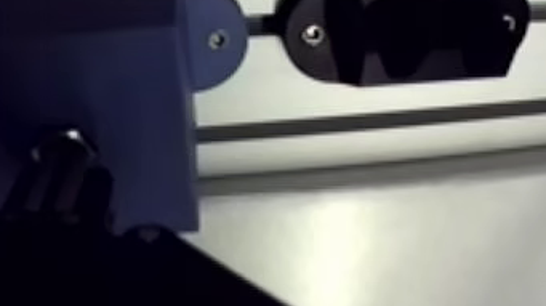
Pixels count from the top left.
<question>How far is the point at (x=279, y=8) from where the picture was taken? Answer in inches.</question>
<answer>Maybe 9.0in.</answer>
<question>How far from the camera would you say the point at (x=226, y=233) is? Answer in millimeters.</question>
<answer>Estimated at 285mm.</answer>
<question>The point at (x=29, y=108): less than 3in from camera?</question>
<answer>no</answer>
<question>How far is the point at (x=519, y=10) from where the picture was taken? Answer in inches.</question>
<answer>Maybe 8.9in.</answer>
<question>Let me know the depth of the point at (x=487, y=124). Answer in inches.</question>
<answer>11.0in from the camera.</answer>
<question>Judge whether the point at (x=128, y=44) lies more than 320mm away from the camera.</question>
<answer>no</answer>
